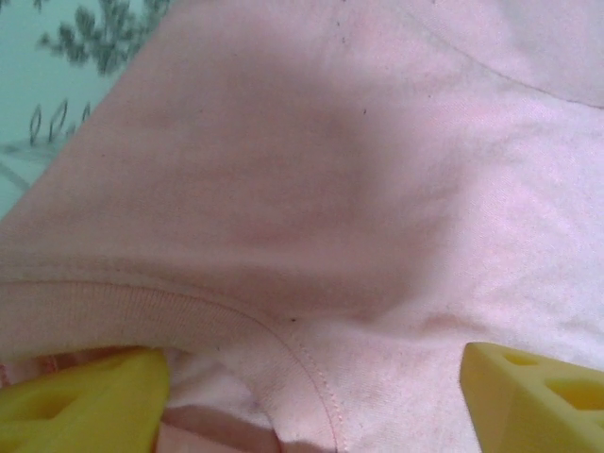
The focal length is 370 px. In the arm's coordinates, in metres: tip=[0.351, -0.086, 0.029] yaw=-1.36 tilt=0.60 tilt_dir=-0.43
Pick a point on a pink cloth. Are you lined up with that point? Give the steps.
Pink cloth: pixel (317, 195)
Going straight down, the gripper lands at: (296, 348)
Offset right in the image ≈ 0.008 m
Offset up in the image ≈ 0.044 m
Image right, in the arm's axes = (cos(yaw), sin(yaw)) = (cos(-1.36), sin(-1.36)) = (0.209, -0.978)
Image up, in the arm's axes = (-sin(yaw), cos(yaw)) = (0.978, 0.209)
Move = offset right × image right + offset up × image up = 0.008 × (0.209, -0.978) + 0.044 × (0.978, 0.209) = (0.045, 0.001) m
Target = tip + move = (0.351, -0.086) + (0.045, 0.001) = (0.396, -0.085) m
Length of the move = √(0.045² + 0.001²) = 0.045 m
Lined up (within 0.02 m)? 0.045 ≥ 0.02, so no
